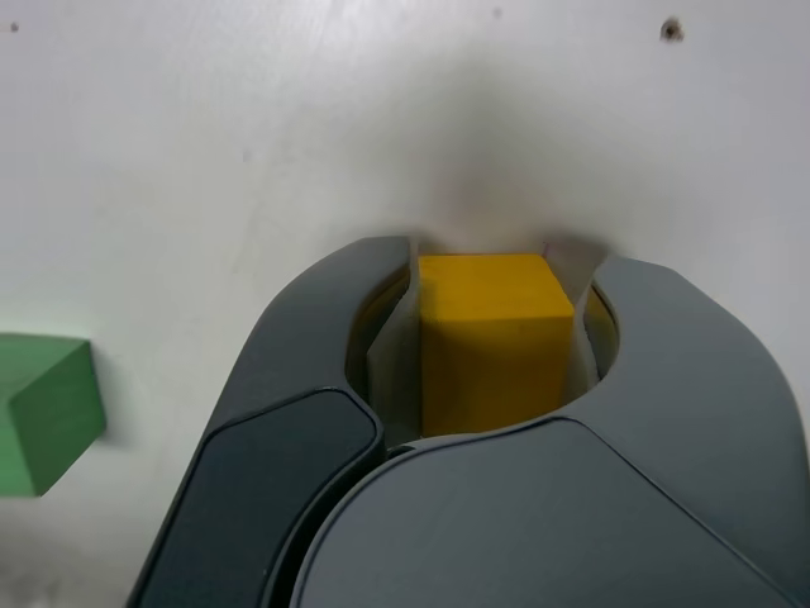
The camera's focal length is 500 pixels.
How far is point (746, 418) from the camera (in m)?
0.064
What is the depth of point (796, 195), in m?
0.140
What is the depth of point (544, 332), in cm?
11.3
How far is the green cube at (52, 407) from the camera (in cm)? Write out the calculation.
Actual size ≈ 5.0 cm
Endpoints: (52, 337), (52, 484)
Apparent size = 484 − 337 = 147 px
Distance = focal length × actual size / apparent size = 500 × 5.0 / 147 = 17.0 cm
